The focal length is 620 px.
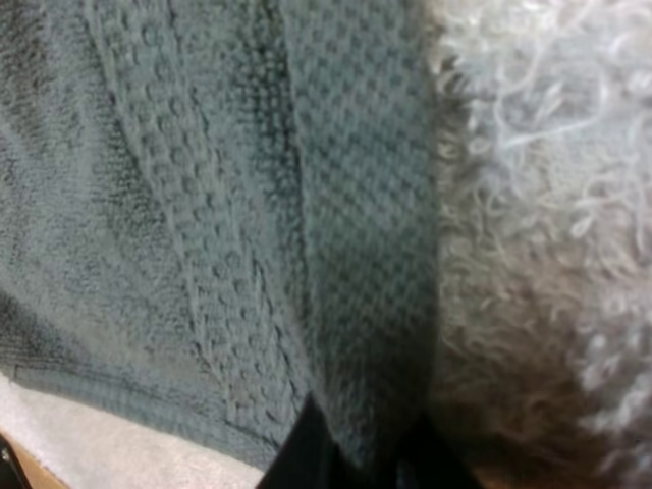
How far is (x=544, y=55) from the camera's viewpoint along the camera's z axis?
90 millimetres

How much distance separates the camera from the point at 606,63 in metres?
0.087
